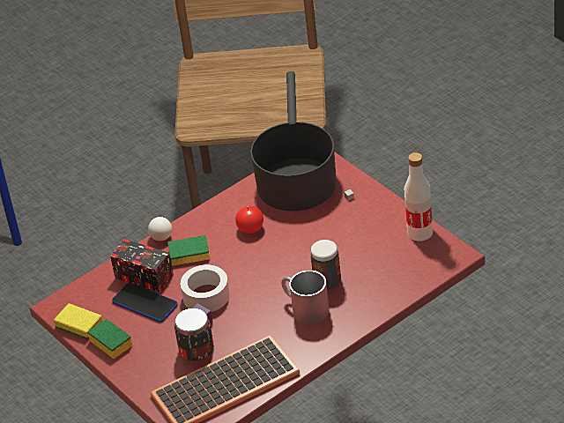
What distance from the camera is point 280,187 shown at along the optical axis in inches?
172.35

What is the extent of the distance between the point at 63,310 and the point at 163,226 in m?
0.326

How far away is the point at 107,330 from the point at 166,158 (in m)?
1.917

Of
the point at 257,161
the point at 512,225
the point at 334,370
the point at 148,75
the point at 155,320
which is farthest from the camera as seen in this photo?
the point at 148,75

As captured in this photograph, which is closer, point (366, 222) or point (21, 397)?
point (366, 222)

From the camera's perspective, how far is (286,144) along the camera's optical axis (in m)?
4.532

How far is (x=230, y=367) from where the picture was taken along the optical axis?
4042mm

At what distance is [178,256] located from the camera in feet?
14.123

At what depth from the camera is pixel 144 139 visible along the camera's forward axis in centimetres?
608.8

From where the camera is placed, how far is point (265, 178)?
14.387 feet

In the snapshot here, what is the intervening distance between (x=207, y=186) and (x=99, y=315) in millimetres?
1735

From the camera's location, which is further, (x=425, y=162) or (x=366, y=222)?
(x=425, y=162)

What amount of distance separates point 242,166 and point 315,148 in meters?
1.431

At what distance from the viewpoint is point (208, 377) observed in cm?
402.0

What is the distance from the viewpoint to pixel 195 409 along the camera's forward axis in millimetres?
3955

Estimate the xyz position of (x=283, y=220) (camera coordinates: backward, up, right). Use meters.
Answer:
(-4.403, -0.022, 0.003)

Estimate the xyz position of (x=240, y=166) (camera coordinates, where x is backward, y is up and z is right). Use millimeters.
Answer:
(-5937, 143, -134)
